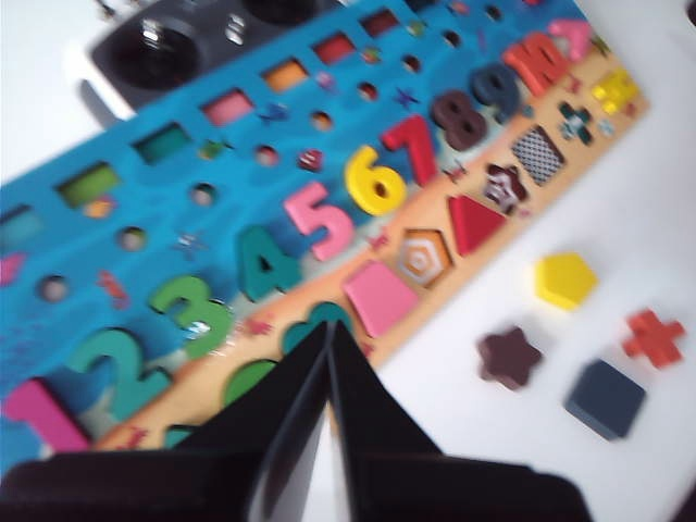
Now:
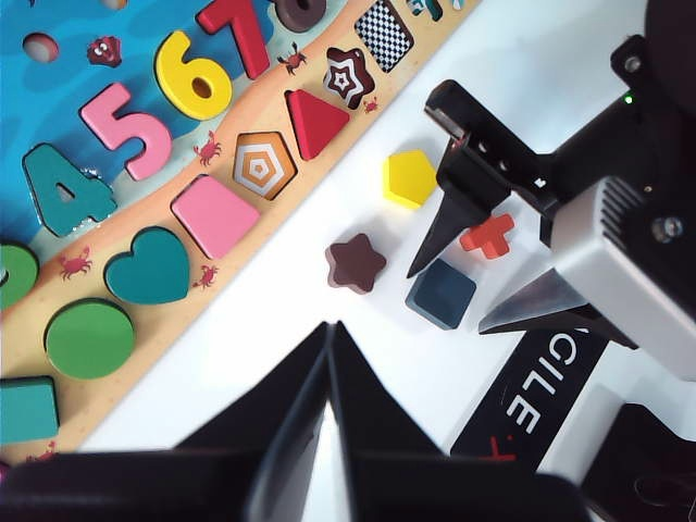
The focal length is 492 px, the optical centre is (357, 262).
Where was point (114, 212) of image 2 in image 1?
[298, 286]
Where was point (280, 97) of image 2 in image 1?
[443, 201]
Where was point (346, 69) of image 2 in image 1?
[502, 182]
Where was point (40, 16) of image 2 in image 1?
[268, 134]
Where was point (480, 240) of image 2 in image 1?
[645, 346]
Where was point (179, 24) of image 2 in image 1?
[368, 142]
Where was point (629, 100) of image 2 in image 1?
out of view
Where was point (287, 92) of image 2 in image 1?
[449, 198]
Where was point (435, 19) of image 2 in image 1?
[585, 144]
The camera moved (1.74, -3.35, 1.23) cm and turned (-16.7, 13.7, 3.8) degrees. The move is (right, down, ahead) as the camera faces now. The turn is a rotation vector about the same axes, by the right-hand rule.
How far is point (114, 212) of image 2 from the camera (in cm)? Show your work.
In image 1: (298, 286)
Lens distortion: small
Corrected for the turn = (298, 286) rotated by (16.7, -13.7, -3.8) degrees = (165, 145)
Disparity in y = 145 − 212 = -67 px
Pixels from centre = 145 − 262 = -117 px
Depth = (focal length × move down − pixels from centre × move ahead) / disparity = (492 × (-3.35) − (-117) × 1.23) / (-67) = (-1648.2 − (-143.91)) / (-67) = -1504.29 / (-67) = 22.5 cm
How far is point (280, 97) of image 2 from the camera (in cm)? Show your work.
In image 1: (443, 201)
Lens distortion: small
Corrected for the turn = (443, 201) rotated by (16.7, -13.7, -3.8) degrees = (316, 44)
Disparity in y = 44 − 97 = -53 px
Pixels from centre = 44 − 262 = -218 px
Depth = (focal length × move down − pixels from centre × move ahead) / disparity = (492 × (-3.35) − (-218) × 1.23) / (-53) = (-1648.2 − (-268.14)) / (-53) = -1380.06 / (-53) = 26.0 cm
